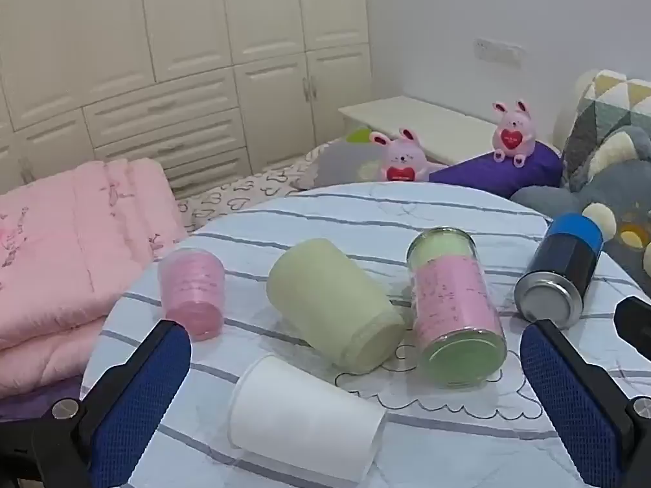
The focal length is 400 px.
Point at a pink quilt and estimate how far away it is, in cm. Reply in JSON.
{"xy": [46, 262], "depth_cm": 74.1}
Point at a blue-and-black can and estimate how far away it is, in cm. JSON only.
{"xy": [554, 286], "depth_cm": 29.1}
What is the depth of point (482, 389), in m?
0.27
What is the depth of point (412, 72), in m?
1.91
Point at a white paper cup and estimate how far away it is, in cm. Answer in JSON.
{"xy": [291, 417], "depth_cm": 20.9}
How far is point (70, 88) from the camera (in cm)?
148.8
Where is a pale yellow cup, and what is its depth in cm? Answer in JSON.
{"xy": [330, 301], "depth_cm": 29.5}
